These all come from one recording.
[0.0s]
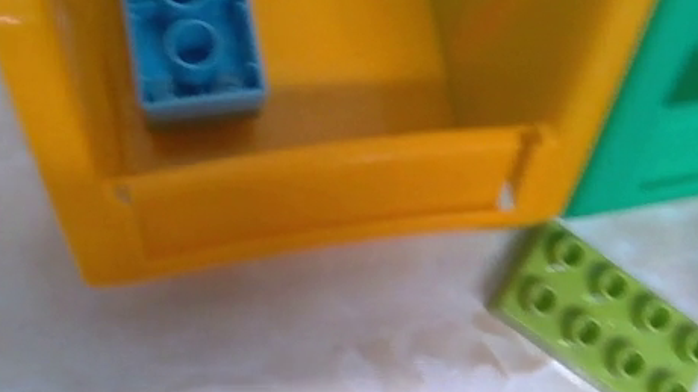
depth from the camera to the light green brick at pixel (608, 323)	17 cm.
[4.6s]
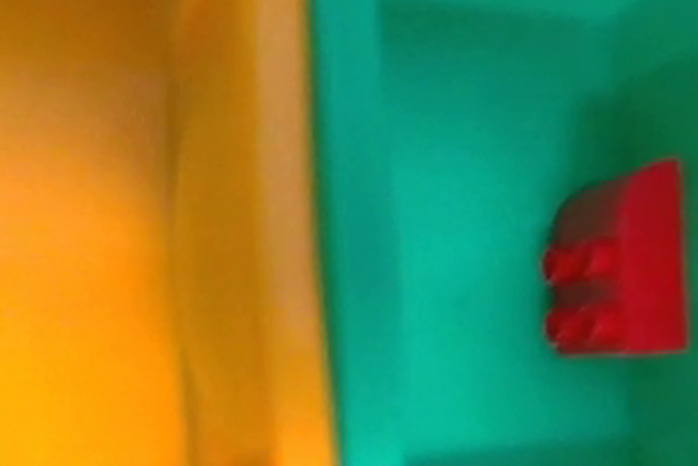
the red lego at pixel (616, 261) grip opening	4 cm.
